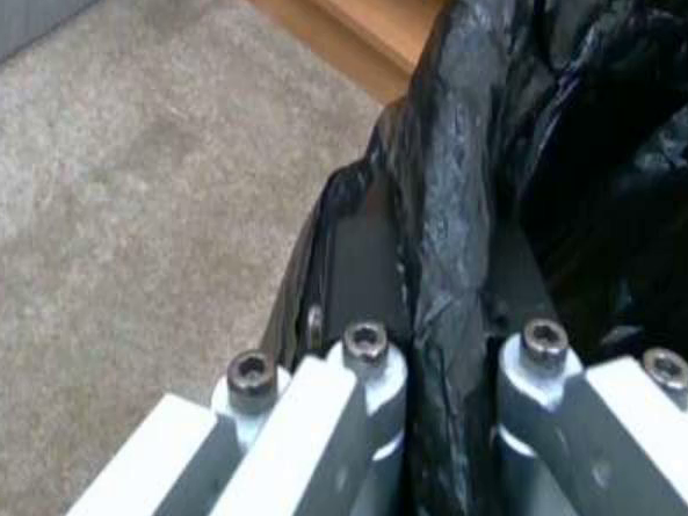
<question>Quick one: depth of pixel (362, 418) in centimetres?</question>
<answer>around 8.9 centimeters</answer>
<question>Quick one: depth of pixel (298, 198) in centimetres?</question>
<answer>around 58.2 centimeters</answer>
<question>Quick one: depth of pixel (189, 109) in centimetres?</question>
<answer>around 59.6 centimeters</answer>
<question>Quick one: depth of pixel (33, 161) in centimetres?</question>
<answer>around 50.4 centimeters</answer>
